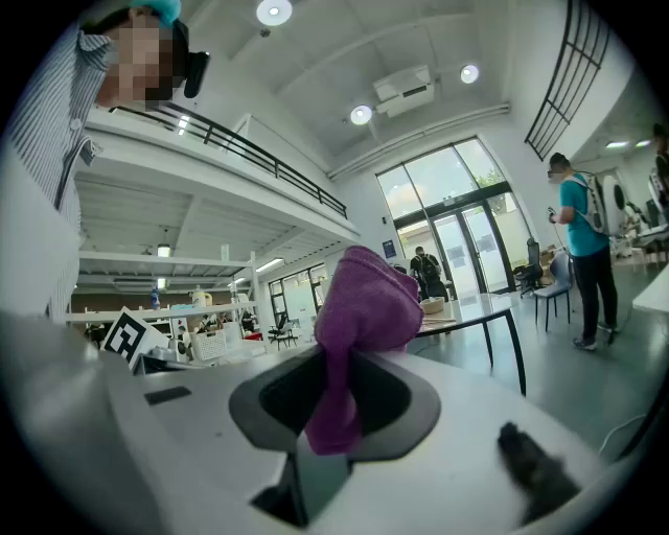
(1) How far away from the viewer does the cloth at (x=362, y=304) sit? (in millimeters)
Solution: ~101 mm.
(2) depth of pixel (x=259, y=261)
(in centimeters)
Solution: ~458.0 cm.
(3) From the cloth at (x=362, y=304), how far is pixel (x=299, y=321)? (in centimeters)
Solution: ~595.7 cm.
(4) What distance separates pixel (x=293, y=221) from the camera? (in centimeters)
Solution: ~257.9 cm.
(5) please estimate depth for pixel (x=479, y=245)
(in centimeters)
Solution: ~321.1 cm.
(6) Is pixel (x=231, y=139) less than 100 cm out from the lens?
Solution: No.
